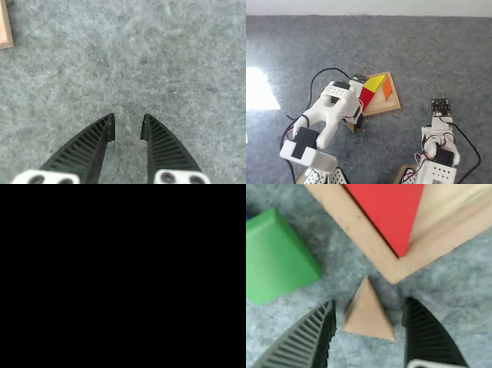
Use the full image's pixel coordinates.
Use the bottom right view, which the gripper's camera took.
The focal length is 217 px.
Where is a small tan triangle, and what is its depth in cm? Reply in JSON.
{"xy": [368, 314], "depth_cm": 10.7}
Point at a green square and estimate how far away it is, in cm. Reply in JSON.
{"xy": [260, 256], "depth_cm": 8.4}
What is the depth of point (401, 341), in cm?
13.9
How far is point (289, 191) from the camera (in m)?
0.08
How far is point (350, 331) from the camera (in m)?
0.11
